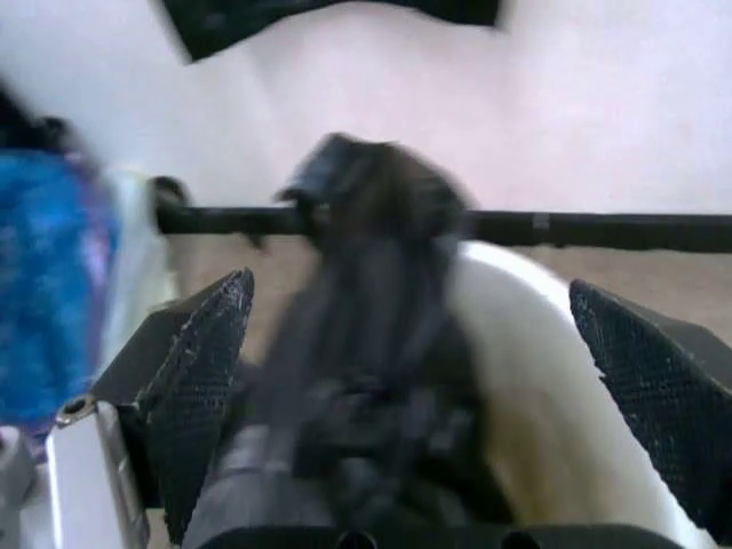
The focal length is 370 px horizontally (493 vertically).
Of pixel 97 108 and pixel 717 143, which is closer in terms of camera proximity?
pixel 717 143

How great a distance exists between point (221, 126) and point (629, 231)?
573 millimetres

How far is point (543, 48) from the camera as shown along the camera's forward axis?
0.361 meters

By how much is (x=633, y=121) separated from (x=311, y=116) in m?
0.368

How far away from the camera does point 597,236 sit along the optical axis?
0.511 metres

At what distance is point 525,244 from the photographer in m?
0.547

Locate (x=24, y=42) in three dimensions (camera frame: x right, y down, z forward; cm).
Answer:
(-45.0, -23.4, 48.9)

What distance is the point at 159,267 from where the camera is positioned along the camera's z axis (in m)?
0.572

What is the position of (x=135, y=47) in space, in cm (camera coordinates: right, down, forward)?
(-28.4, -21.6, 46.0)

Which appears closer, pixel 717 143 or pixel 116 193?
pixel 717 143

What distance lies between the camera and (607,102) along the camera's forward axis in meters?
0.384

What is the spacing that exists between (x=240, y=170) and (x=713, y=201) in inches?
24.82

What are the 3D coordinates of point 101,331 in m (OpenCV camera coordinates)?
(-0.343, 0.053, 0.483)

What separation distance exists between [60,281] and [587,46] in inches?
24.93

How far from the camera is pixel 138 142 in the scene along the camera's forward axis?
1.902ft

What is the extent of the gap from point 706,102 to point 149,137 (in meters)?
0.702

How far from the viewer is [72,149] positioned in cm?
58.1

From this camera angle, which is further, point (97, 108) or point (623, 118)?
point (97, 108)

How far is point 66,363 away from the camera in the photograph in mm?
455

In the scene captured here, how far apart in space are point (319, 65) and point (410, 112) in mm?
114

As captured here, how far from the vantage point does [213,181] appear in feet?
1.996
